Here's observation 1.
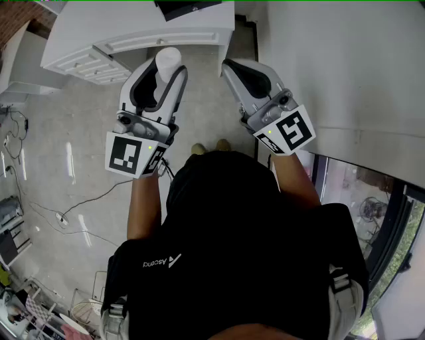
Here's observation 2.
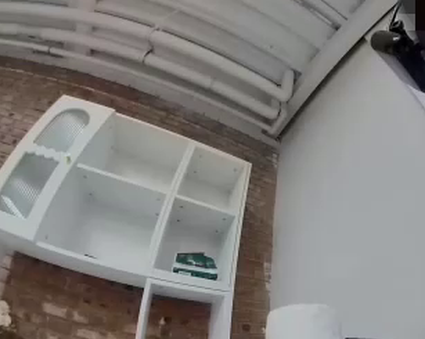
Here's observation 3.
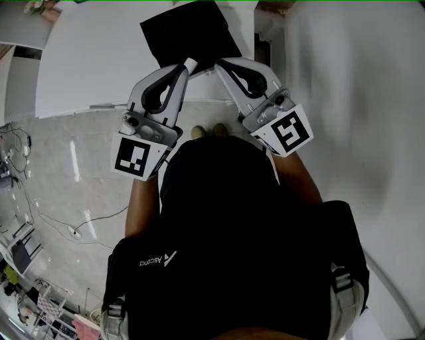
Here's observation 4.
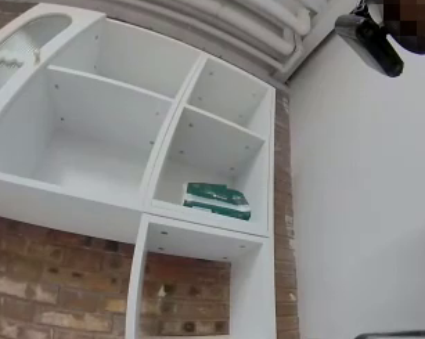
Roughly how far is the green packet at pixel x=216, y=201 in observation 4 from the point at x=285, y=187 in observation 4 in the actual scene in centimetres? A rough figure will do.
approx 64cm
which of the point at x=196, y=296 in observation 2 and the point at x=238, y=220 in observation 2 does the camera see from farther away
The point at x=238, y=220 in observation 2 is the farther one.
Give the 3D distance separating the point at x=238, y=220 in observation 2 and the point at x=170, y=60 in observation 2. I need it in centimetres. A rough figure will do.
About 126cm apart.
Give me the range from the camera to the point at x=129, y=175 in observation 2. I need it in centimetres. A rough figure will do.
It's 119cm away.
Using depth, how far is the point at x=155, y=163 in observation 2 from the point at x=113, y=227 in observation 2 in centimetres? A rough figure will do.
Looks like 41cm.
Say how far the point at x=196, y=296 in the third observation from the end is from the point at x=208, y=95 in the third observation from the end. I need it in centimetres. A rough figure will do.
I'd say 135cm.
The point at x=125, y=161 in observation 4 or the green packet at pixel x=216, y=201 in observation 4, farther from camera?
the point at x=125, y=161 in observation 4
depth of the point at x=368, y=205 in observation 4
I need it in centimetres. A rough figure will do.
The point at x=368, y=205 in observation 4 sits about 55cm away.
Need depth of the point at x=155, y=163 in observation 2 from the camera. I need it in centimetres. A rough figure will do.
I'd say 125cm.
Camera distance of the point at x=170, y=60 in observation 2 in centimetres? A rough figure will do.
Depth: 157cm.
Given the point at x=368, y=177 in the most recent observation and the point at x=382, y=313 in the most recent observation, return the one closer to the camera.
The point at x=382, y=313 in the most recent observation is nearer.
